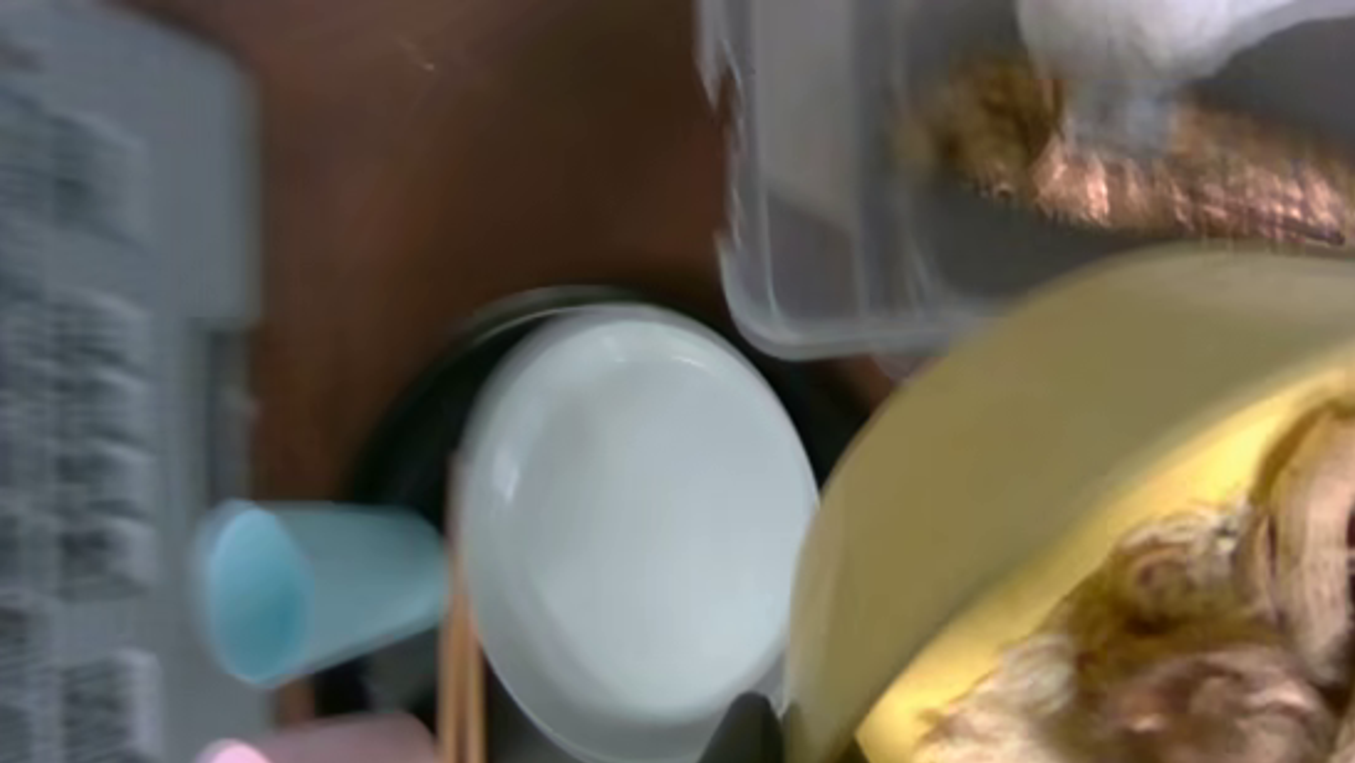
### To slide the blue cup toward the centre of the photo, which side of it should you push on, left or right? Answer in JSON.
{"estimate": "left"}

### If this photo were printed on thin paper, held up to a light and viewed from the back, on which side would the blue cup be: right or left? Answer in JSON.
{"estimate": "right"}

